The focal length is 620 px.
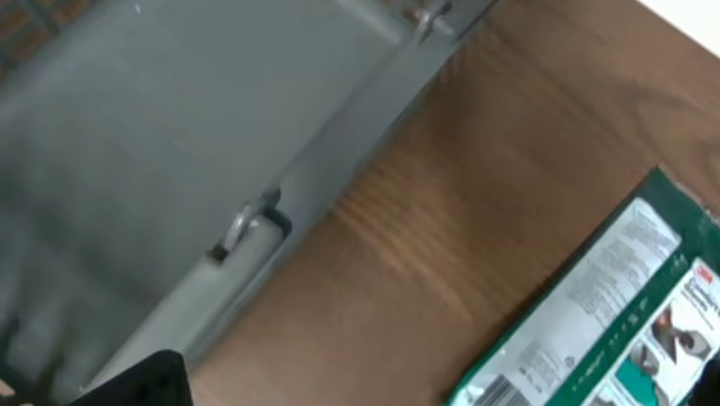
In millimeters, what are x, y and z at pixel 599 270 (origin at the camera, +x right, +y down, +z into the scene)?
(187, 53, 461)

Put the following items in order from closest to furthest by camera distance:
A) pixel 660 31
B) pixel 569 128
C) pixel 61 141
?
1. pixel 61 141
2. pixel 569 128
3. pixel 660 31

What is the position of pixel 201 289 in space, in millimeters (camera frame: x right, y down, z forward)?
(-46, 26, 194)

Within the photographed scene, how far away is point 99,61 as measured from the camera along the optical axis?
499 mm

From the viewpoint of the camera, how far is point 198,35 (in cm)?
50.8

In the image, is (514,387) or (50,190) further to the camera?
(50,190)

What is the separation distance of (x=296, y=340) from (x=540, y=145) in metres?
0.253

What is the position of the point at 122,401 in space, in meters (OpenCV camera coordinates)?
(-0.029, 0.025, 0.083)

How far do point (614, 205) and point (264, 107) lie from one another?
299mm

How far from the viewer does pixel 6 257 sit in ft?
1.505

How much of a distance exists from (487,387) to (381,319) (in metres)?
0.092

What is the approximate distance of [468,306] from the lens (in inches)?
18.47

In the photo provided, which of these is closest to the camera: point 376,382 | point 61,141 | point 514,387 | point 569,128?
point 514,387

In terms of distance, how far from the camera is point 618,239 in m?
0.476

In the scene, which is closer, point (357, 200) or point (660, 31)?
point (357, 200)

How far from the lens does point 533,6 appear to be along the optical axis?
54.9 cm

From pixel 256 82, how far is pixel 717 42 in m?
0.424

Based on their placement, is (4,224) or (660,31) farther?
(660,31)

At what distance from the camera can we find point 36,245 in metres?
0.461

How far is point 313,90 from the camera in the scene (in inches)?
19.73

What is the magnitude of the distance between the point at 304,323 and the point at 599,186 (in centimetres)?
26.6

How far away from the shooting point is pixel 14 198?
1.541 feet

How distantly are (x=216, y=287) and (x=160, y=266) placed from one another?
0.283m
